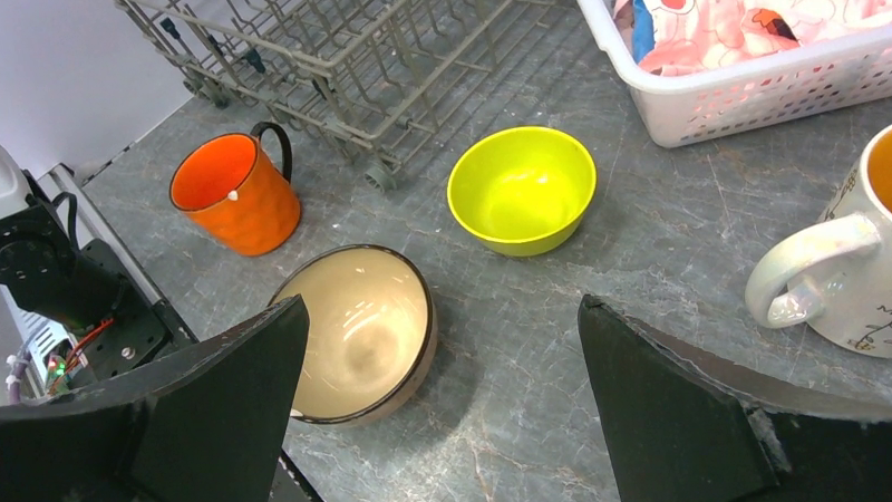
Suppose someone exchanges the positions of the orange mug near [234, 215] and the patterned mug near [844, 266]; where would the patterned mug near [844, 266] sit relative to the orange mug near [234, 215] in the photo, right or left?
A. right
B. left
B
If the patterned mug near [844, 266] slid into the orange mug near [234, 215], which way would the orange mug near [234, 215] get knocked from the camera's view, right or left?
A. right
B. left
B
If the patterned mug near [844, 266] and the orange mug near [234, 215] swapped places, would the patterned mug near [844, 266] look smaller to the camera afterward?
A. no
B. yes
B
